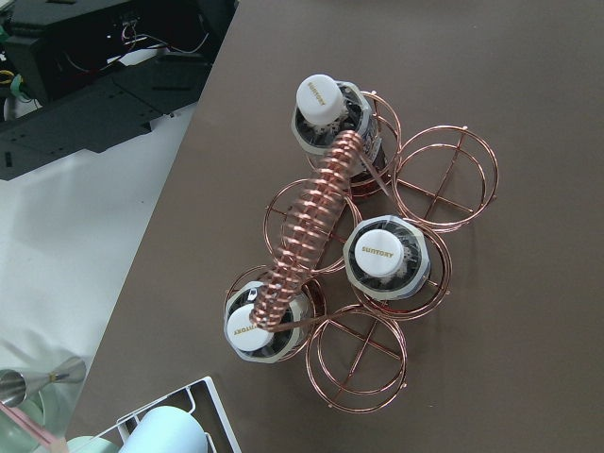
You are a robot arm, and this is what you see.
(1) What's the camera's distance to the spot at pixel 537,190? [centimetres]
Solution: Looks like 45.8 centimetres.
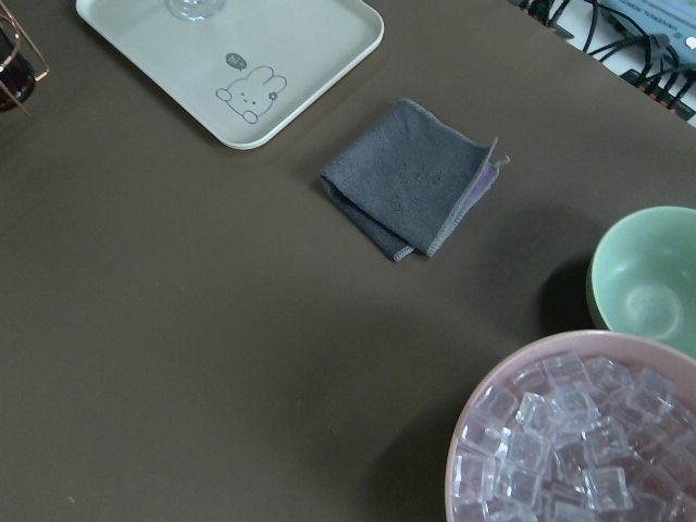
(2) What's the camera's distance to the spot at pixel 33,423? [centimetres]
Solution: Looks like 40.6 centimetres.
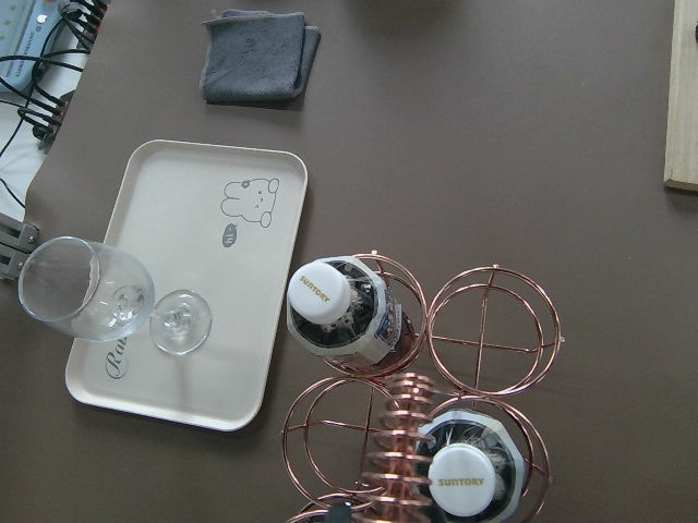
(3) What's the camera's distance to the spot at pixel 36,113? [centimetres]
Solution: Looks like 73.3 centimetres.
